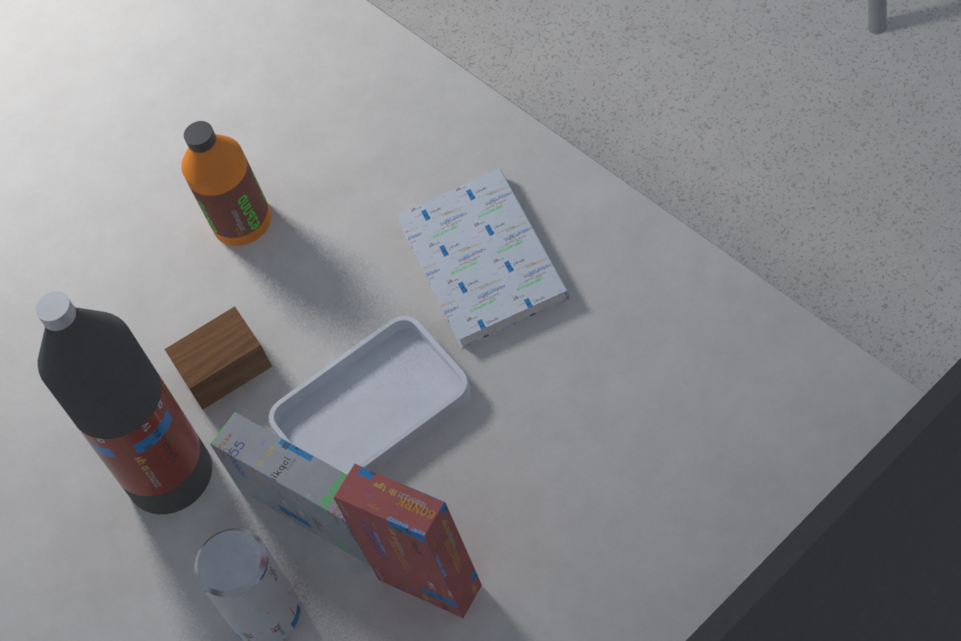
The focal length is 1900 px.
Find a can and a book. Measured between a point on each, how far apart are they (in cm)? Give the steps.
Can: pixel (247, 586), depth ≈ 164.7 cm
Book: pixel (482, 257), depth ≈ 191.2 cm
Difference across the image ≈ 35.8 cm
Depth difference = 191.2 - 164.7 = 26.5 cm
Straight-line distance = √(difference across the image² + depth difference²) = √(35.8² + 26.5²) = 44.5 cm
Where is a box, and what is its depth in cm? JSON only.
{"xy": [285, 479], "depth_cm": 172.5}
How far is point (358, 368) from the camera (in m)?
1.886
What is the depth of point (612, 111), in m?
2.874
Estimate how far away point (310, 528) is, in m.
1.793
